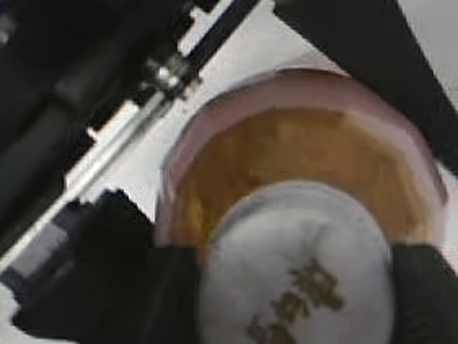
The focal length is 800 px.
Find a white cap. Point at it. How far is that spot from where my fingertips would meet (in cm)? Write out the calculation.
Where the fingertips would meet: pixel (297, 306), depth ≈ 12.1 cm
White cap: pixel (294, 292), depth ≈ 10.5 cm
Ahead = object depth - fingertip depth = 10.5 - 12.1 = -1.6 cm
Right of the fingertips ≈ 0.0 cm
Down from the fingertips ≈ -0.5 cm
Total distance = √(ahead² + right² + down²) = √((-1.6)² + 0.0² + (-0.5)²) = 1.7 cm
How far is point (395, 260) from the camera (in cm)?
11.1
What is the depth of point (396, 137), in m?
0.151
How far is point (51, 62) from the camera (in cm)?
13.0
